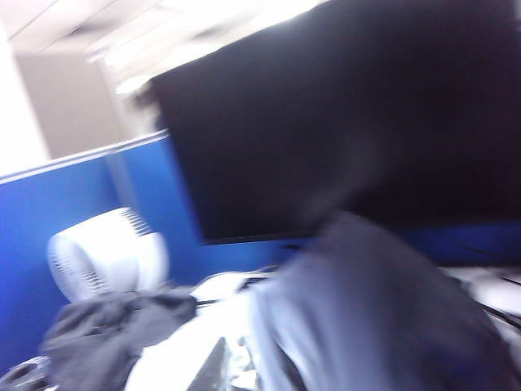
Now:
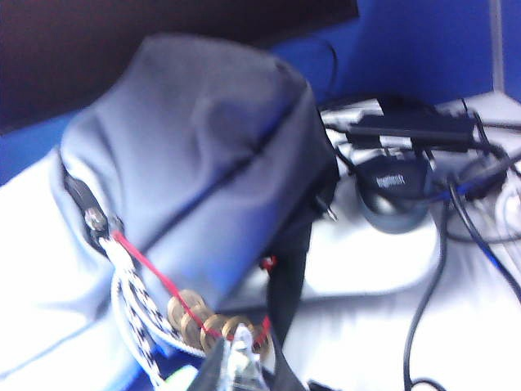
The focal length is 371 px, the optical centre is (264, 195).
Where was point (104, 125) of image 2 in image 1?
[319, 319]
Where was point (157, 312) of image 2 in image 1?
out of view
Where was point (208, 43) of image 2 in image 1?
[410, 261]
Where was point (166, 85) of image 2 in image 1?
[373, 296]
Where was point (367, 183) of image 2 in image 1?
out of view
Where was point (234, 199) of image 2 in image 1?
out of view
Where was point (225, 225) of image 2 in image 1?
out of view
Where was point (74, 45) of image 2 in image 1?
[276, 195]
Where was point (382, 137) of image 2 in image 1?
out of view
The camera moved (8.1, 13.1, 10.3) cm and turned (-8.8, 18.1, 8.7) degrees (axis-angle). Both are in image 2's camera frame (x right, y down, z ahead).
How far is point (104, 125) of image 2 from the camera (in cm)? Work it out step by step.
In image 1: (319, 319)
Lens distortion: small
With the camera's turn undone = (319, 319) rotated by (8.8, -18.1, -8.7) degrees = (214, 257)
Shift in y = 257 - 125 = 132 px
Pixels from centre = 257 - 195 = 62 px
Depth = (focal length · move down - pixels from centre · move ahead) / shift = (371 · 13.1 - 62 · 10.3) / 132 = (4860.1 - 638.6) / 132 = 4221.5 / 132 = 32.0 cm
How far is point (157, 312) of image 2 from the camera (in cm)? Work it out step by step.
In image 1: out of view, so can't triangulate
Depth by eye ≈ 23.2 cm
